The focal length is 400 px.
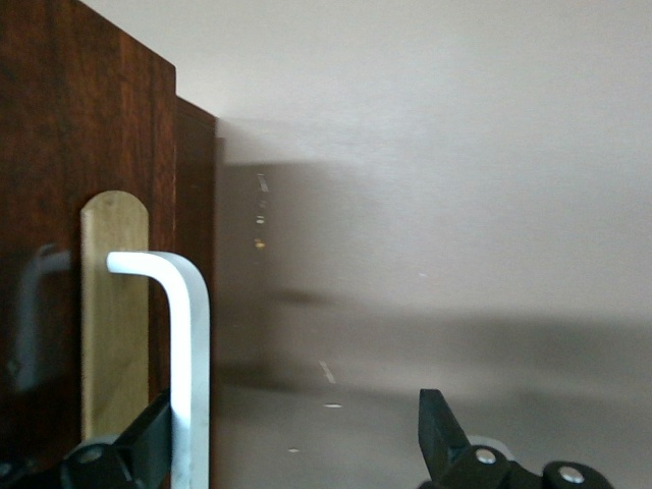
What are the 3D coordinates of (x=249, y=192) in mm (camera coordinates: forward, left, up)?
(288, 58, 41)

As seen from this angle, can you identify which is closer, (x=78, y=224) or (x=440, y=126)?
(x=78, y=224)

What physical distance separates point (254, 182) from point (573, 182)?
0.680 ft

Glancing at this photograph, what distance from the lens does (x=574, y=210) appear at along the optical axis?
235 mm

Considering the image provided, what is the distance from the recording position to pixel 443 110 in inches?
9.89

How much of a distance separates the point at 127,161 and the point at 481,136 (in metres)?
0.200

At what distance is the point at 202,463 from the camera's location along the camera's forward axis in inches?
5.38

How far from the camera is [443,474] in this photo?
0.348 feet

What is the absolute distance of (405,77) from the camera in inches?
10.09

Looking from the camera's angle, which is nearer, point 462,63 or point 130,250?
point 130,250

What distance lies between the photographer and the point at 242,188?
289mm

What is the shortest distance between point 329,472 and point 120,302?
20.7 cm

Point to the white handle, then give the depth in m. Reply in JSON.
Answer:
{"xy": [188, 347], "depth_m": 0.132}

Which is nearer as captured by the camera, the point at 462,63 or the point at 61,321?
the point at 61,321

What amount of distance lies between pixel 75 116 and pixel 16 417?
10.0 centimetres

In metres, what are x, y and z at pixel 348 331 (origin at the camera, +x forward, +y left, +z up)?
(0.274, -0.014, -0.057)

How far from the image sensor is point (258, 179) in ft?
0.937

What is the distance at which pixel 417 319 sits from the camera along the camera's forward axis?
0.857 ft
